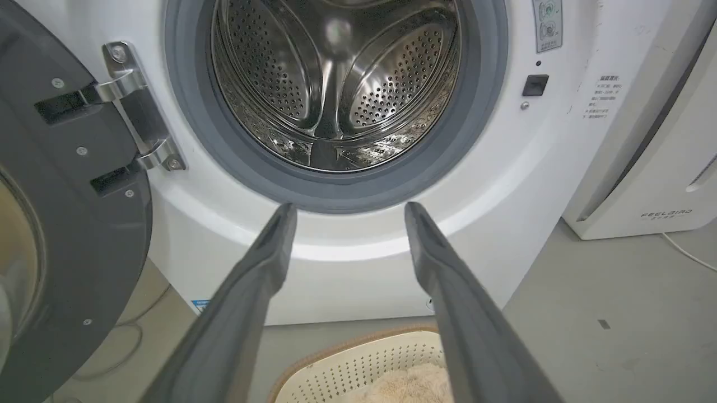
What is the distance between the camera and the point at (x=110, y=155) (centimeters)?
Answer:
25.0 centimeters
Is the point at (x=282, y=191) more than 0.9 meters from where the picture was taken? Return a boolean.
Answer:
false
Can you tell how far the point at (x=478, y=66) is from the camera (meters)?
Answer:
0.278 meters
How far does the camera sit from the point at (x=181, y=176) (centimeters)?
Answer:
34.1 centimeters
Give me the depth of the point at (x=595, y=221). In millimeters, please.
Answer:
672 millimeters
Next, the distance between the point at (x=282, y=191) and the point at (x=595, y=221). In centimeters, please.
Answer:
76.9 centimeters
